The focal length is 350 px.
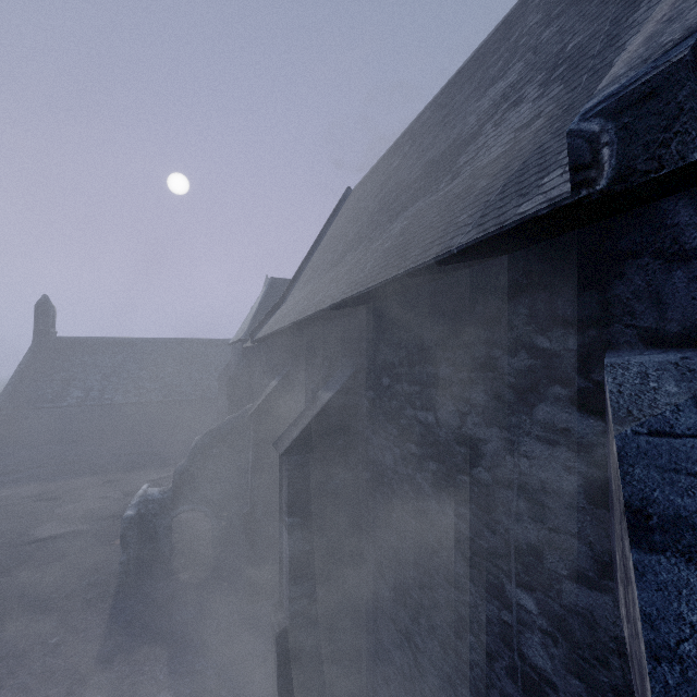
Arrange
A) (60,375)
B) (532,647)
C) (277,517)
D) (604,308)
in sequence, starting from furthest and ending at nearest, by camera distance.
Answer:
1. (60,375)
2. (277,517)
3. (532,647)
4. (604,308)

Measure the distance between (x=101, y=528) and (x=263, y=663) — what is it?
9.64 metres

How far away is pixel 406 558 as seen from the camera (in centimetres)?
409

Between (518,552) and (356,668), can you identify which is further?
(356,668)

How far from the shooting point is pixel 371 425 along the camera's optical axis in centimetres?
492

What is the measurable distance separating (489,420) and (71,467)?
26406mm

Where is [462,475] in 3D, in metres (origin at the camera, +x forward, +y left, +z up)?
(3.23, -1.06, -1.18)

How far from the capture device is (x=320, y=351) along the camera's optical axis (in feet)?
22.9

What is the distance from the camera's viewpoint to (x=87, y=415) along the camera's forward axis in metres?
29.9

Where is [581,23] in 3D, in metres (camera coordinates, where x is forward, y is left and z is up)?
(3.80, -2.53, 3.54)

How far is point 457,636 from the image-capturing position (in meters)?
3.29

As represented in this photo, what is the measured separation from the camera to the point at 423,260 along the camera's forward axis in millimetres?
2908

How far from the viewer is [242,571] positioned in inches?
403

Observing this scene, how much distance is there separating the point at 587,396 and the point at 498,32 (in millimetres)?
8475

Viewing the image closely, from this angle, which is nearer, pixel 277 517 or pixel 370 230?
pixel 370 230

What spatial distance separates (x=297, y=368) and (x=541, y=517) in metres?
6.68

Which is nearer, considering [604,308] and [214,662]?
[604,308]

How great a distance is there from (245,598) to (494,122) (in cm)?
1137

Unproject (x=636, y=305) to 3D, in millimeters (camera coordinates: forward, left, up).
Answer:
(1947, -1610, 240)

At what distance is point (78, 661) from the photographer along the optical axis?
7191mm

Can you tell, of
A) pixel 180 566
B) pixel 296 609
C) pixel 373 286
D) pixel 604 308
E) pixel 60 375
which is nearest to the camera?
pixel 604 308

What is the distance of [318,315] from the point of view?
5.60m

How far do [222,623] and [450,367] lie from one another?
8.82 meters
